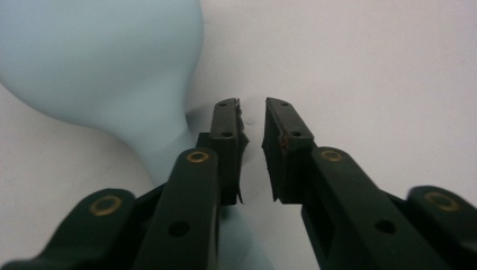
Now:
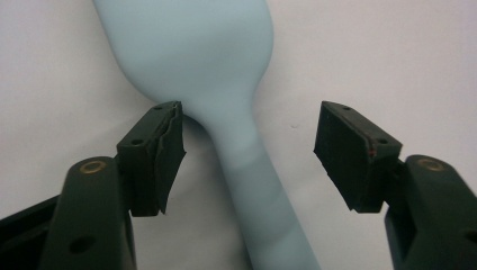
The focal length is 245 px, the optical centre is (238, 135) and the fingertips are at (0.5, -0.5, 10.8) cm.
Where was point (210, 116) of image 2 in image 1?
[125, 125]
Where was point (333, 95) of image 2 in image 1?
[295, 86]
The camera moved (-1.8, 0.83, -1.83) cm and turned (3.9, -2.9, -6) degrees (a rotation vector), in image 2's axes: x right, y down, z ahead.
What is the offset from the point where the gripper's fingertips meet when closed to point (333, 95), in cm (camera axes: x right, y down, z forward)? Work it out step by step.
Match in image 1: (295, 86)
Lens distortion: small
Corrected for the turn = (295, 86) rotated by (-3.9, 2.9, 6) degrees = (312, 109)
Parallax in x = 312 - 333 = -21 px
Pixels from centre = 312 - 238 = 74 px
Depth = (focal length × move right - pixels from centre × move ahead) / parallax = (245 × (-1.8) - 74 × (-1.83)) / (-21) = (-441 - (-135.42)) / (-21) = -305.58 / (-21) = 14.6 cm
Right of the camera = (x - centre x) × depth / focal length = (333 - 238) × 14.6 / 245 = 5.7 cm
Down from the camera = (y - centre y) × depth / focal length = (95 - 135) × 14.6 / 245 = -2.4 cm
Offset = (right, down, depth) - fingertips = (5.7, -2.4, 14.6) - (0.5, -0.5, 10.8) = (5.2, -1.9, 3.8) cm
Between the fingers? no
